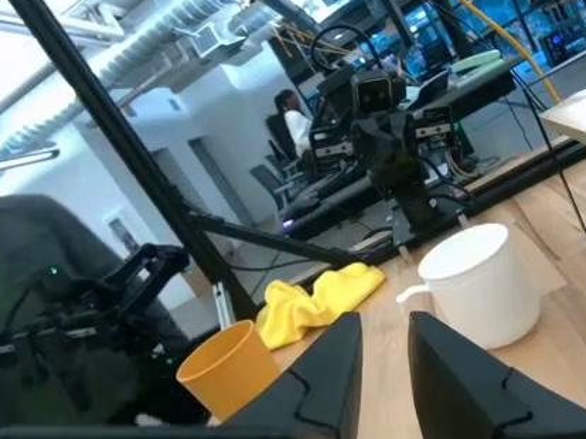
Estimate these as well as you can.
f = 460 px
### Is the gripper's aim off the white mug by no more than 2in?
no

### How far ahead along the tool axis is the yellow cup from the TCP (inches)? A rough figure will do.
The approach-axis offset between the TCP and the yellow cup is 10in.

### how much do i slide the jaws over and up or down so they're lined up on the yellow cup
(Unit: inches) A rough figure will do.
To face the yellow cup head-on, the hand should translate 5in to the left and 7in down.

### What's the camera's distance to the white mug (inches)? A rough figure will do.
The picture puts the white mug at a depth of 15in.

